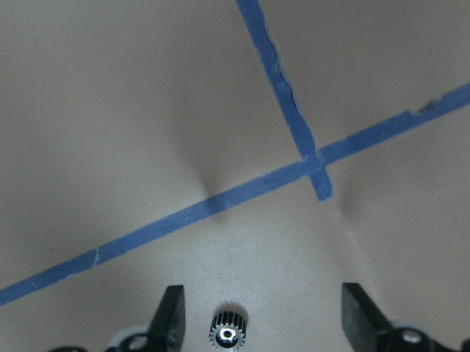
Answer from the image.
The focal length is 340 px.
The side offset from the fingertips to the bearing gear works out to 1.7cm to the left.
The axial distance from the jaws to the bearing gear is 4.4cm.
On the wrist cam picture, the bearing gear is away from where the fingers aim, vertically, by 4.4cm down.
